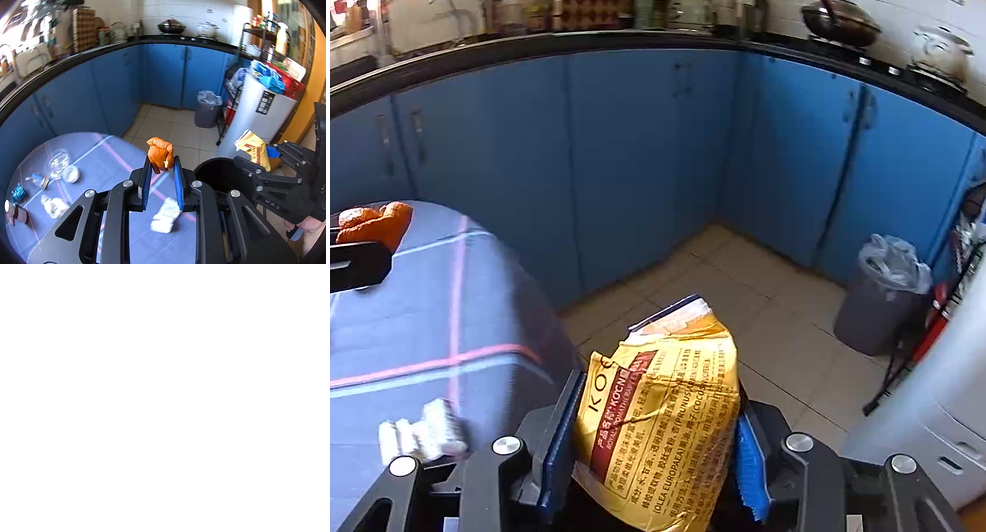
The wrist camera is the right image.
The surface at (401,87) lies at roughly 43.8 centimeters from the camera.
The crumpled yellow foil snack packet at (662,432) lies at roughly 8.1 centimeters from the camera.
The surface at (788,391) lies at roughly 89.1 centimeters from the camera.
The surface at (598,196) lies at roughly 92.7 centimeters from the camera.
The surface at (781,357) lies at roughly 98.3 centimeters from the camera.
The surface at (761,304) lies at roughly 115.6 centimeters from the camera.
